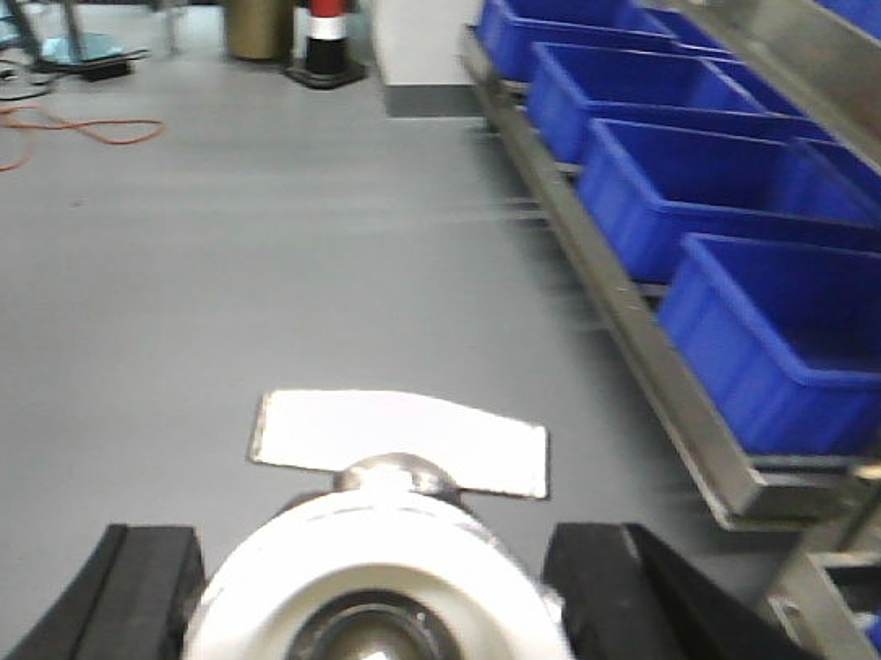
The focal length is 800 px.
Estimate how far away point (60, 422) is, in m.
1.621
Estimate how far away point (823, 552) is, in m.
1.154
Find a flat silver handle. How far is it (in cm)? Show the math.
Position in the image: (396, 441)
Endpoints: (257, 418), (547, 456)
Apparent size = sqrt((547 - 257)^2 + (456 - 418)^2) = 292 px
Physical size ≈ 9.4 cm
Depth = focal length * physical size / apparent size = 800 * 9.4 / 292 = 25.8 cm
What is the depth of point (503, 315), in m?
2.009
